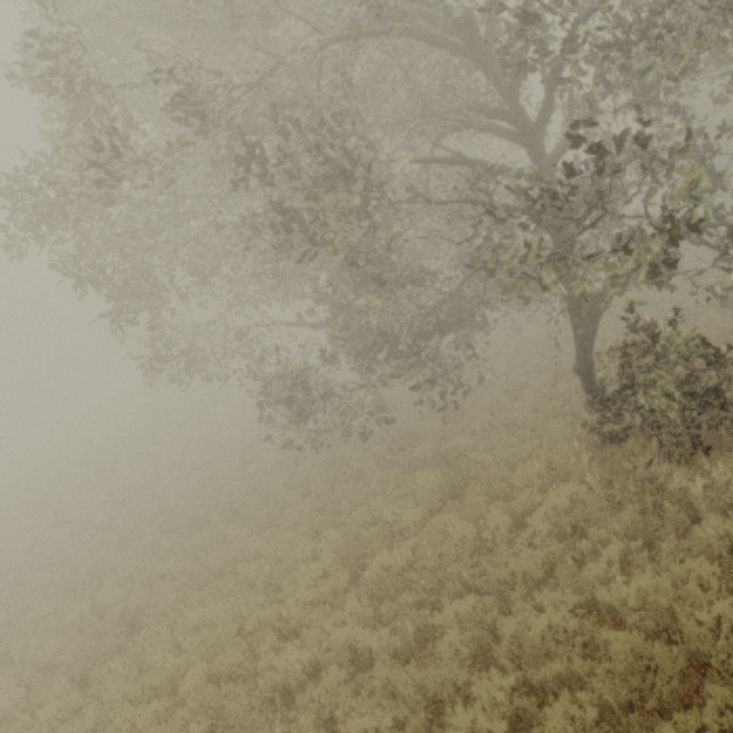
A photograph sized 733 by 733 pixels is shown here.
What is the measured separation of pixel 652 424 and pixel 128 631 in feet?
33.8

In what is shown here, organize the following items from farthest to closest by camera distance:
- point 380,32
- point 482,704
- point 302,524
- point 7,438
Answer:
point 7,438, point 302,524, point 380,32, point 482,704

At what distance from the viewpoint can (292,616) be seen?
11.0 metres

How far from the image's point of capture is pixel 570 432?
42.4 ft

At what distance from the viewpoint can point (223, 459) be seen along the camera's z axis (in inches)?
964

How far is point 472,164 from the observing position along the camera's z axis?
12.6 m

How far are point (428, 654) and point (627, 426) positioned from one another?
4839mm

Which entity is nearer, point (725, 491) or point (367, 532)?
point (725, 491)

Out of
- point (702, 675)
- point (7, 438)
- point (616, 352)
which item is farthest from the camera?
point (7, 438)

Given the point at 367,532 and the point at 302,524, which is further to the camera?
the point at 302,524

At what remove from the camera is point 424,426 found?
18.1 meters

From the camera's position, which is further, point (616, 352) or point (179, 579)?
point (179, 579)

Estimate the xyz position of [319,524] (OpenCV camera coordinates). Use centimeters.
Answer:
(-86, 317, 1380)

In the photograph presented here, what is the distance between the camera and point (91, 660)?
12.4 meters

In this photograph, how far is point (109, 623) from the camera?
43.5 feet

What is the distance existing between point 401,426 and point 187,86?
10.9 metres

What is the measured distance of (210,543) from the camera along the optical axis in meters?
16.3

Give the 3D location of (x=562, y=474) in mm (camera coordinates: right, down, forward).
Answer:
(3593, 1955, 11872)

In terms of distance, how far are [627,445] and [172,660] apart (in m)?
8.15

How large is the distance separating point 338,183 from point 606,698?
7677 millimetres

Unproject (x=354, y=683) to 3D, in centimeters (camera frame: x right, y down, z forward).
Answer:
(-9, 405, 879)

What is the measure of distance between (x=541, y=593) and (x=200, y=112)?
8191 mm

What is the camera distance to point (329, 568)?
1230 centimetres
